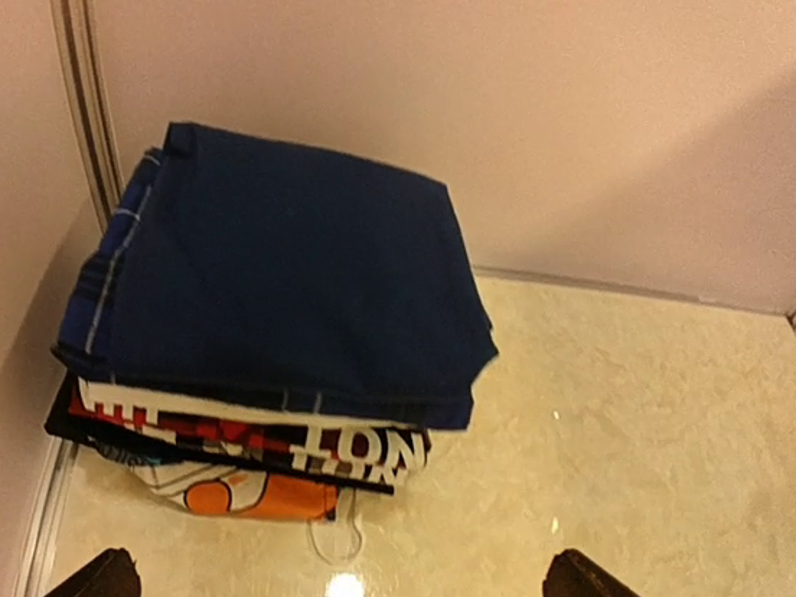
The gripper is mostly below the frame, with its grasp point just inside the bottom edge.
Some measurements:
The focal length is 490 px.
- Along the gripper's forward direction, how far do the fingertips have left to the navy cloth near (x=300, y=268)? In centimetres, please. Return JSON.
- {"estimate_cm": 23}
